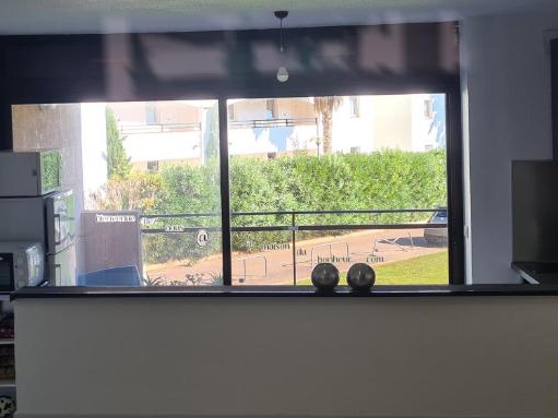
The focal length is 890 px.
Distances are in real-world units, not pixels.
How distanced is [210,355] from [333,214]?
246 centimetres

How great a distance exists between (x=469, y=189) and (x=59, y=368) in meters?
3.14

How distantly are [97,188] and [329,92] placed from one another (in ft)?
6.19

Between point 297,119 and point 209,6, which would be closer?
point 209,6

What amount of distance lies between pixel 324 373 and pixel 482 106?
2578mm

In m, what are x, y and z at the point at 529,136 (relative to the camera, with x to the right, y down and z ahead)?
(1.70, -0.49, 6.17)

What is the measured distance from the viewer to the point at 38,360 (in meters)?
4.49

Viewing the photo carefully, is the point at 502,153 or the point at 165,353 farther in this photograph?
the point at 502,153

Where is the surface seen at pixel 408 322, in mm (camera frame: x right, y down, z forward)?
(623, 543, 4399)

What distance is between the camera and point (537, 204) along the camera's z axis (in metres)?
6.24

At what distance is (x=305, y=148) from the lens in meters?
6.63

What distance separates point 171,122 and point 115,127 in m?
0.43

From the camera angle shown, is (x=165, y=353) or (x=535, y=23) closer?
(x=165, y=353)

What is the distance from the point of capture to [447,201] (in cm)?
658

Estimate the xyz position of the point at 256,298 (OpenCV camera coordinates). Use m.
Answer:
(-0.11, 0.43, 4.41)

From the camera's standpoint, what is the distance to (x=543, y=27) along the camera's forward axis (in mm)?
6060

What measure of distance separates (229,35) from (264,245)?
1584mm

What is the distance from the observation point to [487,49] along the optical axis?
6124mm

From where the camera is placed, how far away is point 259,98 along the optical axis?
658 cm

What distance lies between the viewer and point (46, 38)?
6.47 m

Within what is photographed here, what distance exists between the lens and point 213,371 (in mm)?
4461
